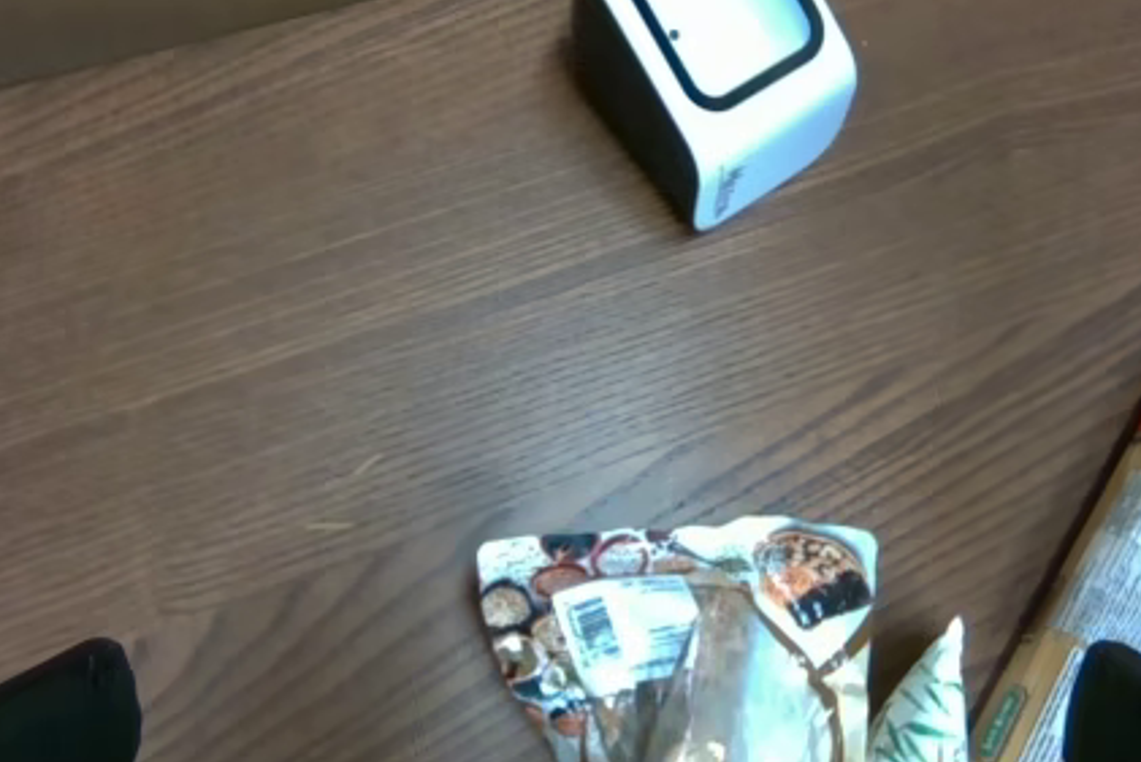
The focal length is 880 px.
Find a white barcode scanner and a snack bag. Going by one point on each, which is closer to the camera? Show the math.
White barcode scanner: pixel (714, 63), depth ~ 35.1 cm
Snack bag: pixel (678, 638), depth ~ 31.3 cm
Depths: 31.3 < 35.1
Closer to the camera: snack bag
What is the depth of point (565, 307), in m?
0.392
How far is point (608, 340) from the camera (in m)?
0.389
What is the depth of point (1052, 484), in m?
0.391
